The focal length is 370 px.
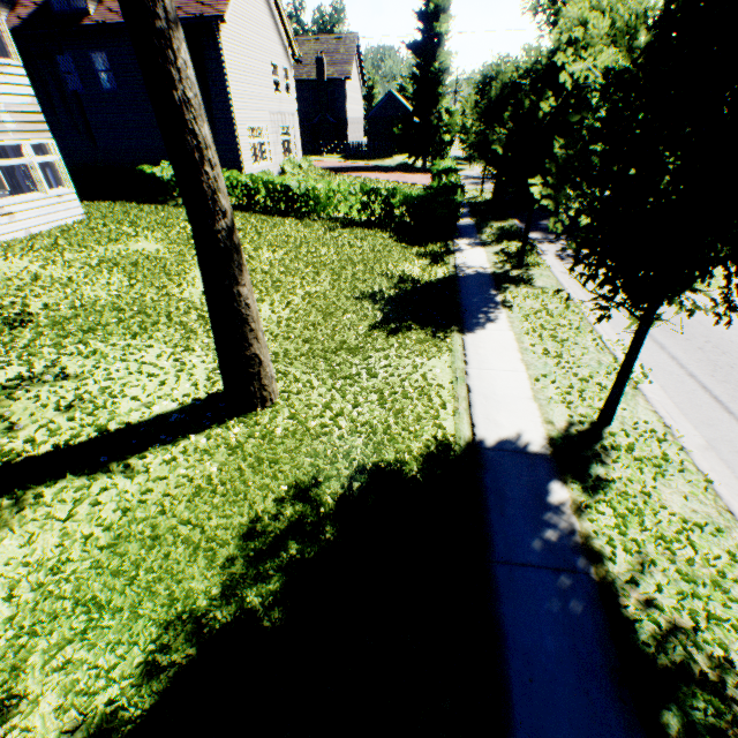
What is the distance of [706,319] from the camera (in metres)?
9.29

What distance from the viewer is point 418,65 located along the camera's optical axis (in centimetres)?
3459

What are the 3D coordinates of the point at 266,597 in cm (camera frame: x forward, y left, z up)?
(376, 104, -233)

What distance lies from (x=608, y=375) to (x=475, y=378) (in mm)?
2588

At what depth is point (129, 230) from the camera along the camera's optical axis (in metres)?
13.2

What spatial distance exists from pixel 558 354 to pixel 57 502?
8599mm

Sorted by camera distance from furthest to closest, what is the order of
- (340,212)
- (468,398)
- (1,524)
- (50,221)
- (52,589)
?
1. (340,212)
2. (50,221)
3. (468,398)
4. (1,524)
5. (52,589)

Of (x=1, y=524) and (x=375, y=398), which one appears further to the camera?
(x=375, y=398)

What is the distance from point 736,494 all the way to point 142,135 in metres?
27.2

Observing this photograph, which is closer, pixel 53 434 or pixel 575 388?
pixel 53 434

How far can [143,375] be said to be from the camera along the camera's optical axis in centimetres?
651

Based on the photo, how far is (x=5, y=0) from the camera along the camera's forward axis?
725 inches

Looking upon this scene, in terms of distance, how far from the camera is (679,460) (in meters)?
5.35

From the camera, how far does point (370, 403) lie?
648 centimetres

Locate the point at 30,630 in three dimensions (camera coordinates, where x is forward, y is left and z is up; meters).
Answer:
(3.36, 3.08, -2.38)

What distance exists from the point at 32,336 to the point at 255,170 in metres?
18.1

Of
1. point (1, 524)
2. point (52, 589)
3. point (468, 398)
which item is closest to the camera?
point (52, 589)

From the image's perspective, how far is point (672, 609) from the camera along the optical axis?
3.76 metres

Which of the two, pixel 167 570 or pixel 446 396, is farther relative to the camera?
pixel 446 396

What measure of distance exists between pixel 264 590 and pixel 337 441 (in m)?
2.32

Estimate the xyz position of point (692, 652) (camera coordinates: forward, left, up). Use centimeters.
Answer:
(346, -303, -265)

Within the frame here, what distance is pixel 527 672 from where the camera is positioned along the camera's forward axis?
3.36 m

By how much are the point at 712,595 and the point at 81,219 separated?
61.2 feet
